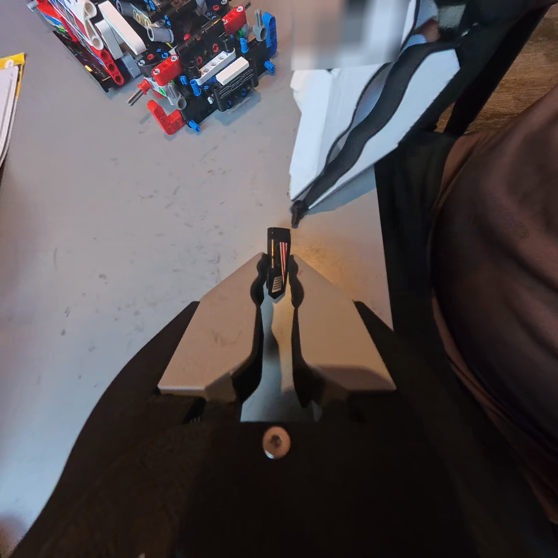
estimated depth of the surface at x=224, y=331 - 0.082 m
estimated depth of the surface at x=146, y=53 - 0.179 m
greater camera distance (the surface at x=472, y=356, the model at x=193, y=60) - the surface at x=472, y=356
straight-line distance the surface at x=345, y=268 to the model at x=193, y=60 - 0.184 m
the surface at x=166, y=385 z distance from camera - 0.064 m
